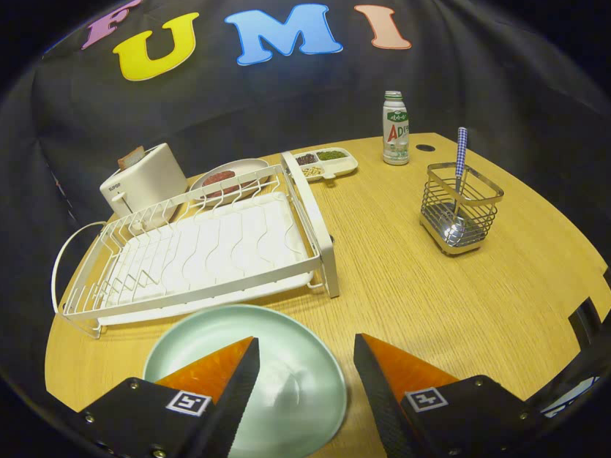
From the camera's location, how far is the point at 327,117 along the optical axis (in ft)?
2.422

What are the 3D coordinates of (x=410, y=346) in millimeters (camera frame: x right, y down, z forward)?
(100, 125, 184)

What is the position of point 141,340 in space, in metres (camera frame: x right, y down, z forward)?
(-0.227, 0.169, 0.236)

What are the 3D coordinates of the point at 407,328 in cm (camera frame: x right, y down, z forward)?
(10.1, 11.0, 20.2)

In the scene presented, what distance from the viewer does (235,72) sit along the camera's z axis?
0.579 metres

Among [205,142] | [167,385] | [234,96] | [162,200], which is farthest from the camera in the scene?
[205,142]

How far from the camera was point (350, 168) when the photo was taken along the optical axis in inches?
19.28

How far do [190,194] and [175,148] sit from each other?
0.440 m

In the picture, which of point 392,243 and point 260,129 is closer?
point 392,243

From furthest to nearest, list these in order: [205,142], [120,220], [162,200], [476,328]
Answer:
[205,142], [162,200], [120,220], [476,328]

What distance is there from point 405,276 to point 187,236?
37.0 cm

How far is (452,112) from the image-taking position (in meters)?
0.758

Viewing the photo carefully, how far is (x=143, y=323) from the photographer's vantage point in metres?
0.263

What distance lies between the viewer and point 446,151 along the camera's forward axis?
54.7cm

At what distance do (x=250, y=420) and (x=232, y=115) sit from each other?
834mm

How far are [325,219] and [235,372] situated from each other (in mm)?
315

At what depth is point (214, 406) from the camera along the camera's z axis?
0.198 feet

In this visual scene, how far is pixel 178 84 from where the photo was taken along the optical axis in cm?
55.1

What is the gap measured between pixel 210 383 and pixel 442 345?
20.4 centimetres

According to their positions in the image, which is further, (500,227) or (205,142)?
(205,142)

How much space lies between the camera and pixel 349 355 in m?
0.191

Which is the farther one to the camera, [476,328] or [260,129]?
[260,129]

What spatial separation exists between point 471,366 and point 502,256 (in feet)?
0.596
